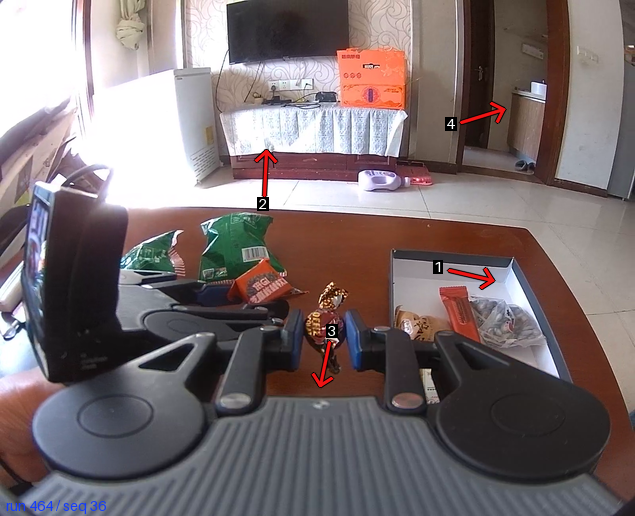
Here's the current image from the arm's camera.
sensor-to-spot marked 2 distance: 189.9 centimeters
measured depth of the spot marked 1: 34.3 centimeters
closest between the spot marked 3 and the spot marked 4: the spot marked 3
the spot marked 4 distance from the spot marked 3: 369.5 centimeters
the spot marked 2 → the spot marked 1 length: 179.8 centimeters
